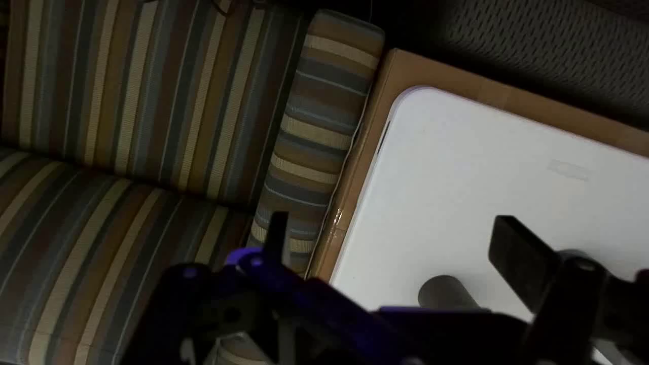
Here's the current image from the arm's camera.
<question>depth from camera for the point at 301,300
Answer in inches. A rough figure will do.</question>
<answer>about 4 inches</answer>
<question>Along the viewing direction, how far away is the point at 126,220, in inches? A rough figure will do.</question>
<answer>about 29 inches</answer>
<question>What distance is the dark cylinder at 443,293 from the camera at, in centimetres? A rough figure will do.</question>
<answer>about 61 centimetres</answer>
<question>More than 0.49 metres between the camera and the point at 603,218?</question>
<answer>yes</answer>
